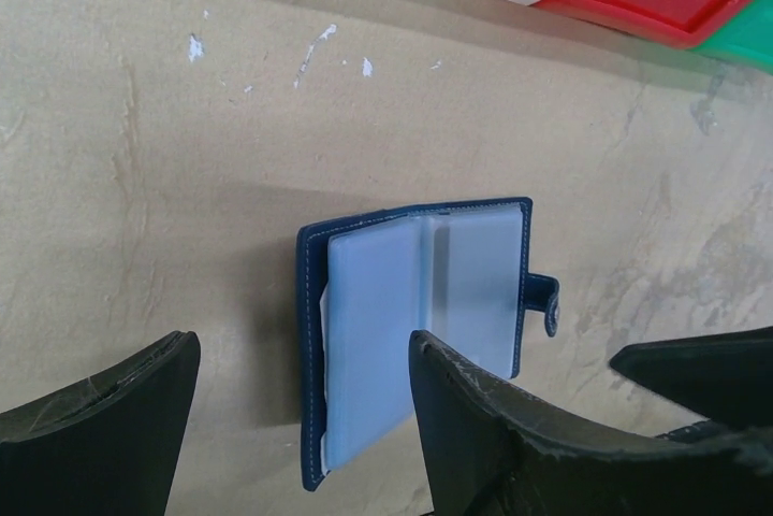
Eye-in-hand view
> From the tips of the fingers, how far forward along the approach axis is the card holder at (414, 268)? Reply in plain English.
5.6 centimeters from the fingertips.
> Based on this wrist cam shot, is the card holder at (414, 268) left of where the TCP is now? Yes or no?
No.
